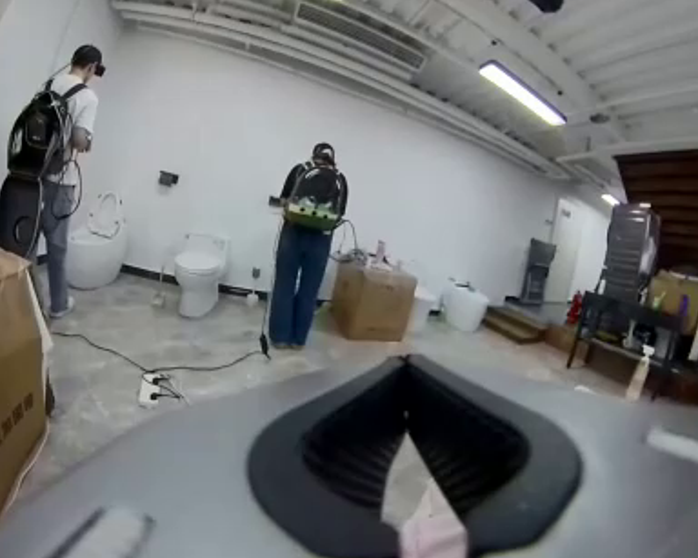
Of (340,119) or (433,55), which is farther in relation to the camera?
(340,119)

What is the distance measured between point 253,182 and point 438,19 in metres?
2.273

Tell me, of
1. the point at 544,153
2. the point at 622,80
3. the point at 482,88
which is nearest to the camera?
the point at 622,80

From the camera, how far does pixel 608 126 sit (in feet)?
5.746

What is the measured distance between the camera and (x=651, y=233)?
1.936m

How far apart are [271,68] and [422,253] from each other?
2.738 meters

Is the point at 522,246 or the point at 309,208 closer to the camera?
the point at 309,208

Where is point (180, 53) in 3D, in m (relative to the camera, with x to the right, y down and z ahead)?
(-1.829, -2.134, 2.029)

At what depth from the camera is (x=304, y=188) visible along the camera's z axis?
1575mm

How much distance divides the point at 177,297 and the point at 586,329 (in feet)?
14.078

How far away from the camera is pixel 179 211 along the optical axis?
2.485 m

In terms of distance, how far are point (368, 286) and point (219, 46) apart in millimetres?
2768

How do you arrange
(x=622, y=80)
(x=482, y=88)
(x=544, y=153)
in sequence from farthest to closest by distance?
(x=544, y=153)
(x=482, y=88)
(x=622, y=80)

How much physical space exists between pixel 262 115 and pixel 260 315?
1944mm

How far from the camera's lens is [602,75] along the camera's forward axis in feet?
4.324

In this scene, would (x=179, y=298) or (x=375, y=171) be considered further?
(x=375, y=171)

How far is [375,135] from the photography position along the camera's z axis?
9.043 feet

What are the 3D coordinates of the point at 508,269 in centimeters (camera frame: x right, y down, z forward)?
(243.4, -7.1, 377.1)

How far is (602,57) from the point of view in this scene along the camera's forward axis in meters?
1.131

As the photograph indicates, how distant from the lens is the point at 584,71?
4.573ft

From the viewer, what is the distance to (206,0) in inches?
66.69

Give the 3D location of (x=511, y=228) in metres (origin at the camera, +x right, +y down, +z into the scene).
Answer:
(2.453, -0.712, 3.607)

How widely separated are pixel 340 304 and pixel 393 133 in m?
1.996
